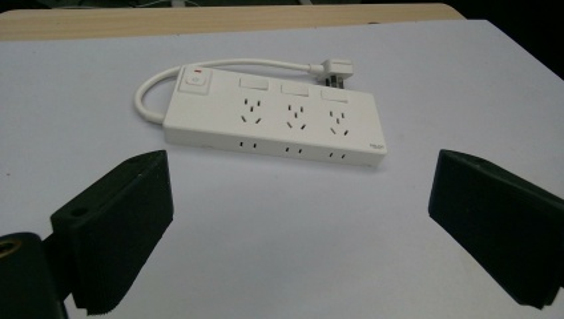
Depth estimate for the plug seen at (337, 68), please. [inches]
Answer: approximately 13.0 in
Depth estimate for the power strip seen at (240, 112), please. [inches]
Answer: approximately 10.8 in
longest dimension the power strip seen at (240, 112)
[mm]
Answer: approximately 206 mm
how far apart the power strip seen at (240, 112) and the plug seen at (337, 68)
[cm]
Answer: approximately 13.1 cm
